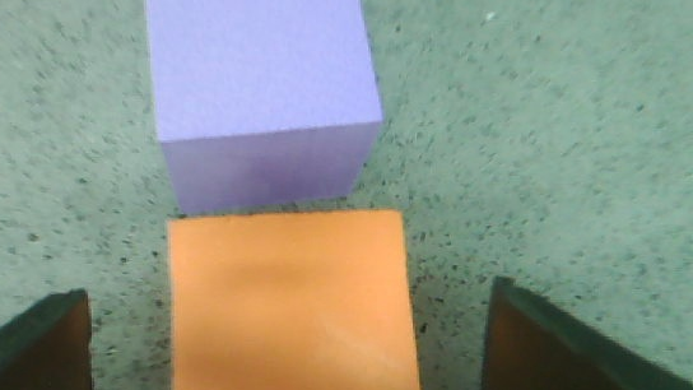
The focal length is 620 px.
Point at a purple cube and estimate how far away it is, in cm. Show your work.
Position in the image: (256, 66)
Endpoints: (151, 82), (372, 61)
Span in pixels = √((372 − 151)² + (82 − 61)²) = 222 px
Real span ≈ 6.0 cm
Depth = focal length × real span / span in pixels = 620 × 6.0 / 222 = 16.8 cm
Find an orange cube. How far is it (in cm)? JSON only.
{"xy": [292, 347], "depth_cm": 14.6}
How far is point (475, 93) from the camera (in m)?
0.239
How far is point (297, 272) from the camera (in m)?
0.152
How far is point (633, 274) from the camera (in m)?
0.218
